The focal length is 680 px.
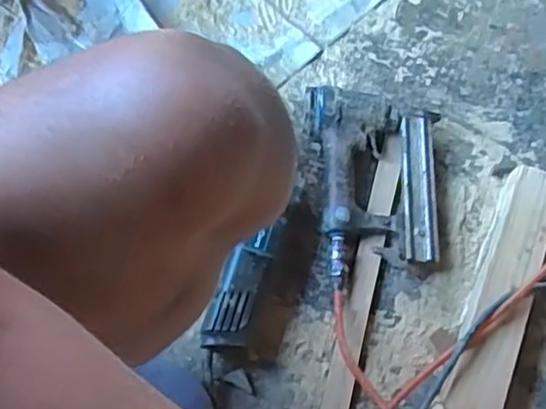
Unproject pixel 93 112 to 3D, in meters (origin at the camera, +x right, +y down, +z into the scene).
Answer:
(-0.074, -0.038, 0.284)

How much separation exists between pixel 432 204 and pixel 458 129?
12.1 centimetres

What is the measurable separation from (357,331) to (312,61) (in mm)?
365

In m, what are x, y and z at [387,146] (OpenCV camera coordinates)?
(0.142, -0.072, 0.845)

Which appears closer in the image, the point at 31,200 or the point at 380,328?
the point at 31,200

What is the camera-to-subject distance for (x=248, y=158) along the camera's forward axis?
0.990ft

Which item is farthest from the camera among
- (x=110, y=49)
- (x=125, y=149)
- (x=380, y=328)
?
(x=380, y=328)

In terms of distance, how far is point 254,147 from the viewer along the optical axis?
0.303m

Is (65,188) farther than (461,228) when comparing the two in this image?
No

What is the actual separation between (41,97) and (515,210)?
0.625 m

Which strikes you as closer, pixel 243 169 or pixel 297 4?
pixel 243 169

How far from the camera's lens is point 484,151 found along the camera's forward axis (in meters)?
0.856

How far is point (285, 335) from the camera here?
750mm

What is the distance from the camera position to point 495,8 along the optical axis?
94.9cm

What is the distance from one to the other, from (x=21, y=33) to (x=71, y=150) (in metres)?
0.687

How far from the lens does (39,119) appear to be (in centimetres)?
29.7

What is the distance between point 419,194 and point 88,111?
0.564 meters

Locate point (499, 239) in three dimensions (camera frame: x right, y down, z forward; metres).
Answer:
(0.263, 0.041, 0.790)

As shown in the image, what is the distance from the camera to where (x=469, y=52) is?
3.031 feet

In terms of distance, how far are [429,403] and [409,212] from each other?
0.214 metres

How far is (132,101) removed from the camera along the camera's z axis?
28.3 cm

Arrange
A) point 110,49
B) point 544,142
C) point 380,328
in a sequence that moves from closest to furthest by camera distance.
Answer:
point 110,49 → point 380,328 → point 544,142

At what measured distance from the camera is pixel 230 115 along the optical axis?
28.4cm
